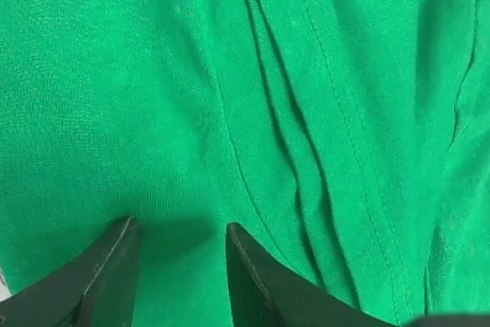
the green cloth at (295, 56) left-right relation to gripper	Right.
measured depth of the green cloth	161mm.
